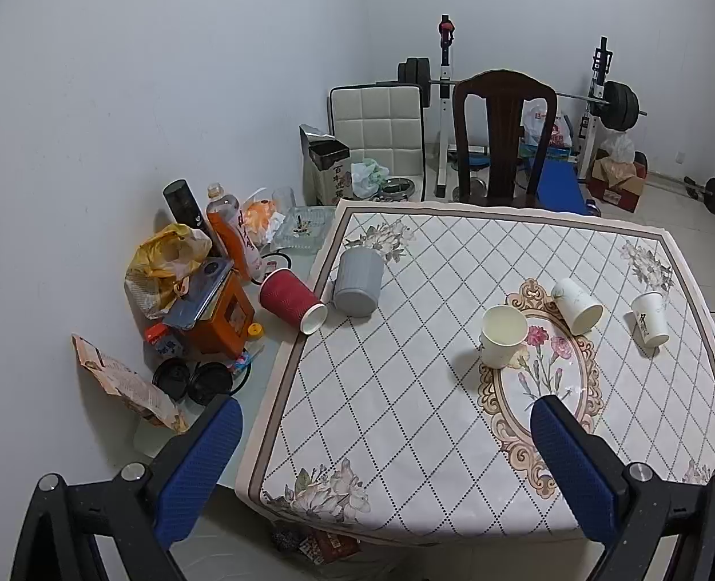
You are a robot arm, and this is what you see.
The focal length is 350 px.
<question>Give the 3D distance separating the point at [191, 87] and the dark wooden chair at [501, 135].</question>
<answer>1.140 m</answer>
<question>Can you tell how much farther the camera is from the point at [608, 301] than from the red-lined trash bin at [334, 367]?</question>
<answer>I don't see any red-lined trash bin in this image.</answer>
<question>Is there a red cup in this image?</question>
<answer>yep</answer>
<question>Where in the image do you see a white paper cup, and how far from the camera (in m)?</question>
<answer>[503, 335], 0.488 m</answer>
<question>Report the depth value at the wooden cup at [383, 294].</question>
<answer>This photo doesn't show any wooden cup.</answer>
